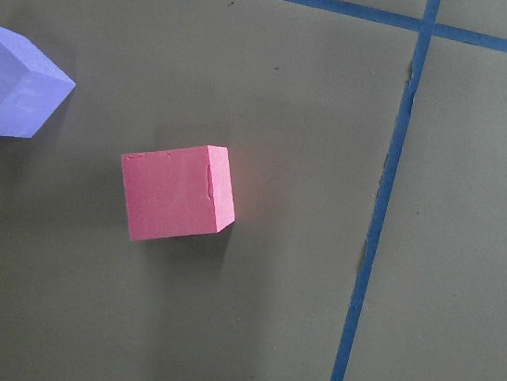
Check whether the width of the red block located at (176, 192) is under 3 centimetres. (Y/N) N.
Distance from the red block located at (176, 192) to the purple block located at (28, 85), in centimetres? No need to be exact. 14
